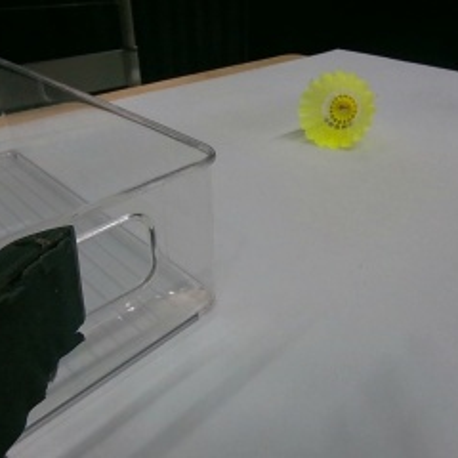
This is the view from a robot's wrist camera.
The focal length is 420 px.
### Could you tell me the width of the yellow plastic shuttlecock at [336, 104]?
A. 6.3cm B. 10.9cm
A

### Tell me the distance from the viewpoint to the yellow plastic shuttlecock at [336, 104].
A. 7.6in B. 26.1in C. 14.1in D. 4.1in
C

